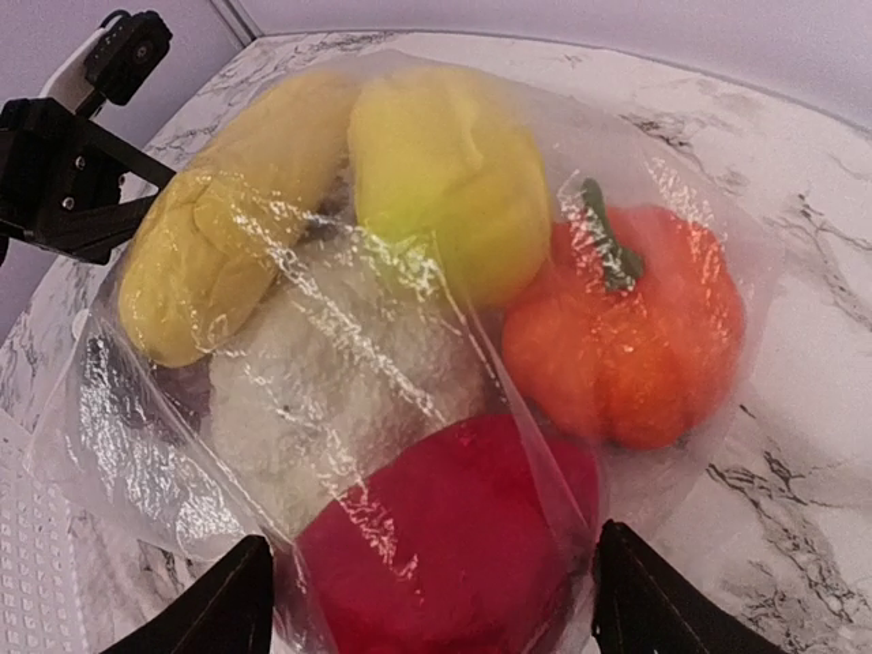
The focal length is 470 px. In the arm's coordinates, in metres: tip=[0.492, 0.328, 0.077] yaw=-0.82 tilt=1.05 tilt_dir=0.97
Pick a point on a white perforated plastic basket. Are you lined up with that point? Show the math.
White perforated plastic basket: pixel (44, 527)
Where the gripper would land if lowered straight down: (429, 560)
Gap right in the image ≈ -0.336 m
Gap up in the image ≈ -0.001 m
Image right, in the arm's axes = (cos(yaw), sin(yaw)) = (cos(-0.82), sin(-0.82)) = (0.682, -0.731)
Image up, in the arm's axes = (-sin(yaw), cos(yaw)) = (0.731, 0.682)
Move = gap right · image right + gap up · image up = -0.336 · (0.682, -0.731) + (-0.001) · (0.731, 0.682) = (-0.230, 0.245) m
New position = tip + move = (0.492, 0.328) + (-0.230, 0.245) = (0.262, 0.573) m
Length of the move = √((-0.230)² + 0.245²) = 0.336 m
Lined up (within 0.02 m)? 0.336 ≥ 0.02, so no
